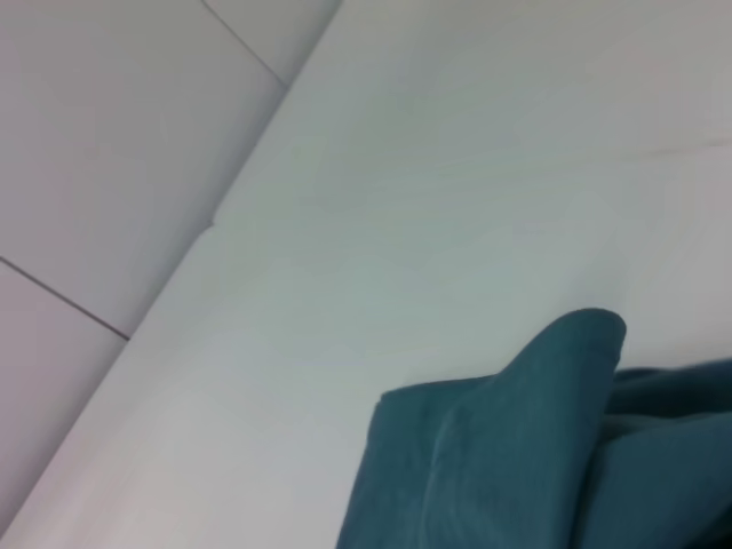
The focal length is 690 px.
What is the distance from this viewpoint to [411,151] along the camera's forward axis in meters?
0.59

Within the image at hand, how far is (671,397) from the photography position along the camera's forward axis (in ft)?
0.94

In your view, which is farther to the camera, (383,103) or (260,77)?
(260,77)

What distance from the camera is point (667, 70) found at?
1.407ft

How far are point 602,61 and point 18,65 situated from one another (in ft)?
1.85

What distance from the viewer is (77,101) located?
2.432 feet

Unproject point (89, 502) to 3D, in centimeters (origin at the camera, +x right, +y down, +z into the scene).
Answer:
(-24.4, 19.5, 60.4)

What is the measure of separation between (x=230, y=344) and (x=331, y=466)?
21.2cm

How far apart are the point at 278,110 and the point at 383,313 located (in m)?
0.48

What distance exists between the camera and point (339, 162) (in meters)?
0.67

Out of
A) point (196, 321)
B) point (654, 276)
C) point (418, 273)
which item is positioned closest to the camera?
point (654, 276)

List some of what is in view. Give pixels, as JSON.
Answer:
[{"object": "blue shirt", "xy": [515, 458]}]

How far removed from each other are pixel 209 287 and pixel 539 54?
38.2 cm

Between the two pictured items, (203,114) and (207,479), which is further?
(203,114)

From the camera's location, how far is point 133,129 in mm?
782

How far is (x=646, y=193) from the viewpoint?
15.01 inches

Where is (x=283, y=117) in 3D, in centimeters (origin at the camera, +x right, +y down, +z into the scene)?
(-11.0, -19.7, 85.5)

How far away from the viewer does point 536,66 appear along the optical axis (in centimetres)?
53.2
